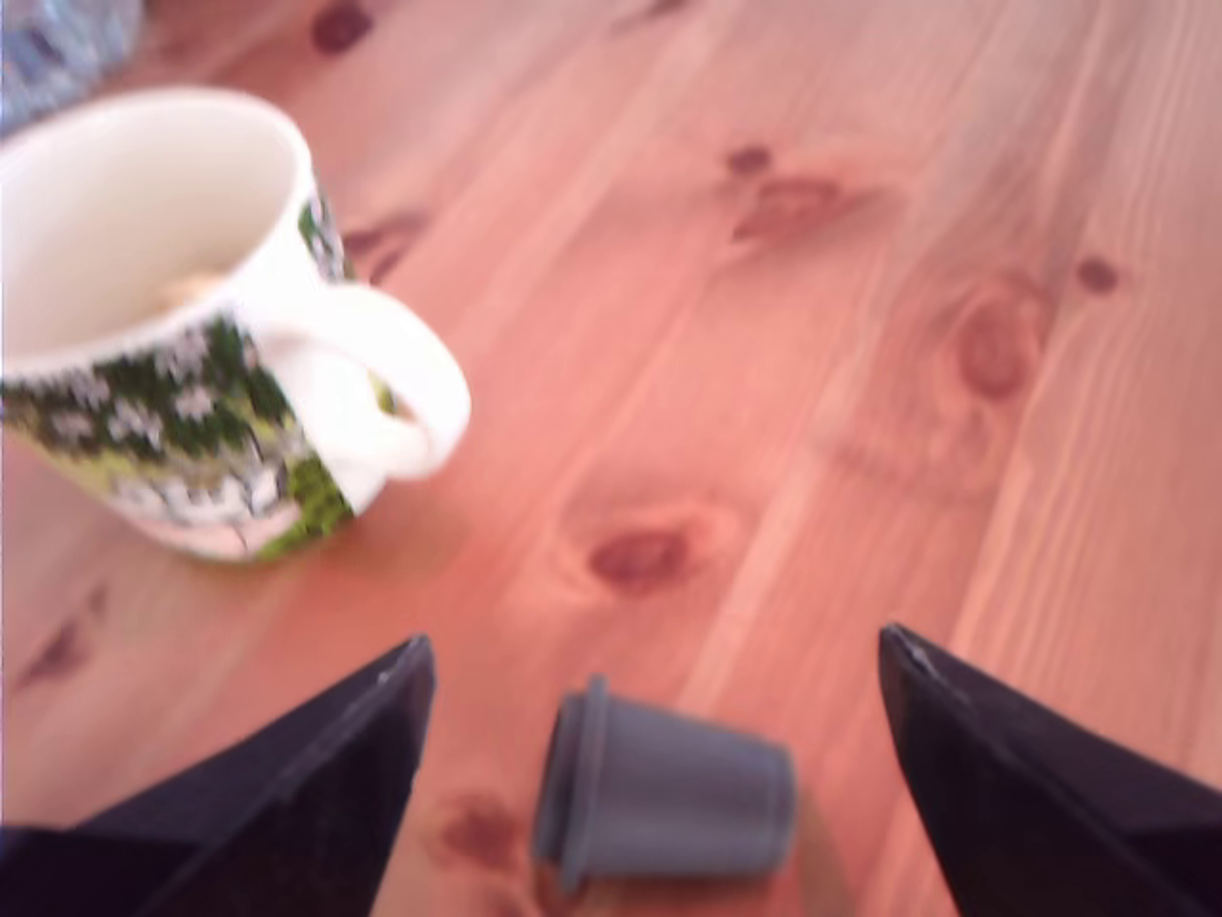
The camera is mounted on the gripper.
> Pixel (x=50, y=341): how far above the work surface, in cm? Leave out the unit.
4.6
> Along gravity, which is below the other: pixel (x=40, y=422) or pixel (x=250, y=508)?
pixel (x=250, y=508)
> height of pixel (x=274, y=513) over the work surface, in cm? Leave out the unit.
2.0
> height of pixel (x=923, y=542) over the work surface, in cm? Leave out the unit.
0.0
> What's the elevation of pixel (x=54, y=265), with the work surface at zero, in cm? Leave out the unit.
5.7
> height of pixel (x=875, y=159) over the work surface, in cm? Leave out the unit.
0.0
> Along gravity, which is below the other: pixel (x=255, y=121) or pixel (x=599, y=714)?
pixel (x=599, y=714)
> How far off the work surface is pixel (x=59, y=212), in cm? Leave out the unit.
6.5
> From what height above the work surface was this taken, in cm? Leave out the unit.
17.5
